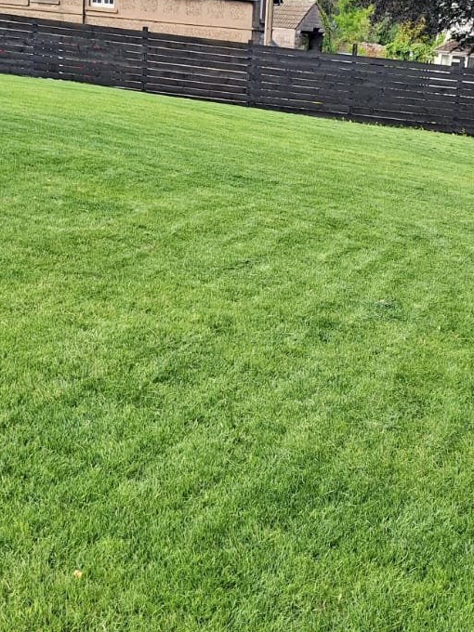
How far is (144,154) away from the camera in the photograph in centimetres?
1001

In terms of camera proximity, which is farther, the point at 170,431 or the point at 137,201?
the point at 137,201

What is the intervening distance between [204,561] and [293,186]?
22.7 feet

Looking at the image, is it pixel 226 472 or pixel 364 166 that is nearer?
pixel 226 472

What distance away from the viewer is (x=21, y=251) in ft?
19.7

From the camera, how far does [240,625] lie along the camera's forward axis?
256 cm

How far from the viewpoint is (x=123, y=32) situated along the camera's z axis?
2023cm

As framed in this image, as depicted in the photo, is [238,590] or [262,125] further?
[262,125]

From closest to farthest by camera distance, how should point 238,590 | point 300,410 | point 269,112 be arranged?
point 238,590 → point 300,410 → point 269,112

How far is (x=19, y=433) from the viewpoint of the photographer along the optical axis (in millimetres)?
3601

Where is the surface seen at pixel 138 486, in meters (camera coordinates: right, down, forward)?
(-0.34, 0.61, 3.26)

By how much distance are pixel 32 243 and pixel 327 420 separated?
9.97 feet

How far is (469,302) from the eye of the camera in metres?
5.87

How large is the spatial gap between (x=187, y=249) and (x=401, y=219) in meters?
2.70

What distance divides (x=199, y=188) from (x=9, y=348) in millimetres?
4483

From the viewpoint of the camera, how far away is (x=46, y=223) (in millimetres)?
6749

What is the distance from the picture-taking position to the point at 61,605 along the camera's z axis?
2.61 meters

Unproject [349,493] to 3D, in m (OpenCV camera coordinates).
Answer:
(0.43, 0.67, 3.34)

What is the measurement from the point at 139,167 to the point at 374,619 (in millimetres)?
7104

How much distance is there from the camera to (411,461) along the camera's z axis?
3625 millimetres

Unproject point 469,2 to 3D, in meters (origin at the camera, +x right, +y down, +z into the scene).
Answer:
(9.17, -12.34, 34.65)

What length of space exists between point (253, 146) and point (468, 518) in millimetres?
9611

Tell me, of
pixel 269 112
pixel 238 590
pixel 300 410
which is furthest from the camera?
pixel 269 112
